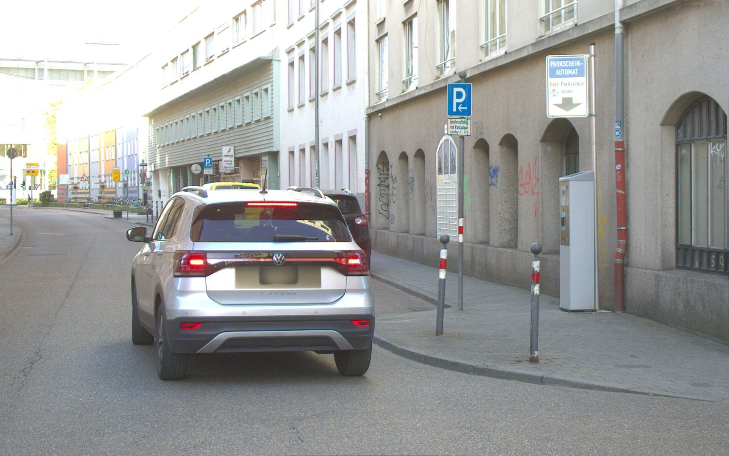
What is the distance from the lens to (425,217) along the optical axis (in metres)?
27.9

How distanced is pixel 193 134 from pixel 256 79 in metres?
16.2

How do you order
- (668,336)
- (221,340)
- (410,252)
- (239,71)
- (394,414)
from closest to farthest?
(394,414)
(221,340)
(668,336)
(410,252)
(239,71)

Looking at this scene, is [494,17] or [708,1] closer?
[708,1]

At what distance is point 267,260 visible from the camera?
32.7 ft

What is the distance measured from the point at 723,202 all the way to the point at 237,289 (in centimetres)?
598

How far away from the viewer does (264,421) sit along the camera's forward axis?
28.3 feet

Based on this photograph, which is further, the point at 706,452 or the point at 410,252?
the point at 410,252

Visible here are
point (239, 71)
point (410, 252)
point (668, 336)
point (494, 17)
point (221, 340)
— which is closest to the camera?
point (221, 340)

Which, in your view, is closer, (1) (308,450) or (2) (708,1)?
(1) (308,450)

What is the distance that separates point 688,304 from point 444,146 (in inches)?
485

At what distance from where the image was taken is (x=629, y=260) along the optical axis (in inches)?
604

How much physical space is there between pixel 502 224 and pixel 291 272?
11809 millimetres

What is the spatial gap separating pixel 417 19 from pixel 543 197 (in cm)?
1042

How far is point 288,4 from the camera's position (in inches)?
1907

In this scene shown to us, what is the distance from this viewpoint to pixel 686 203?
14406 millimetres

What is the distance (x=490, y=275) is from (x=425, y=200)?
6.11 m

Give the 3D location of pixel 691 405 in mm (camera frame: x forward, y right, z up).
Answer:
(9470, 2395, -1314)

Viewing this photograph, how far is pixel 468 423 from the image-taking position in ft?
27.8

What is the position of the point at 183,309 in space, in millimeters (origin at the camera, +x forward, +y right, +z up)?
(9939, -1364, -654)

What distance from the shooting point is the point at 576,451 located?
7491 mm

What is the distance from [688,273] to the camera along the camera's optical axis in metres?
13.9

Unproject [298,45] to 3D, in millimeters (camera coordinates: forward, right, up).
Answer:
(47014, -2301, 6381)
